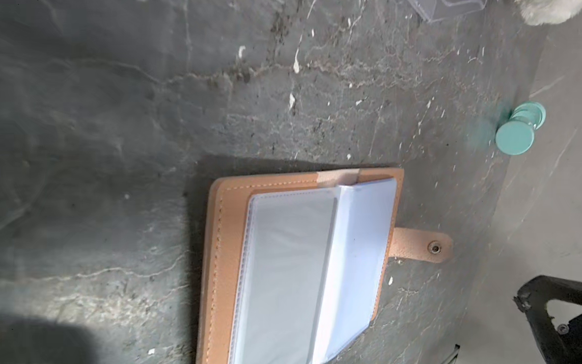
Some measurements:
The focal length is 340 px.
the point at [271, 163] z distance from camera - 13.7 cm
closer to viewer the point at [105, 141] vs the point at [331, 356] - The point at [105, 141]
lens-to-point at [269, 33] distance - 12.4 cm
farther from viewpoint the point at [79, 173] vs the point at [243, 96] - The point at [243, 96]
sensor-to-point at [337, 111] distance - 16.6 cm
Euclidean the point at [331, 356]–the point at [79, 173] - 16.1 cm
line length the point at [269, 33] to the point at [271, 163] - 4.3 cm
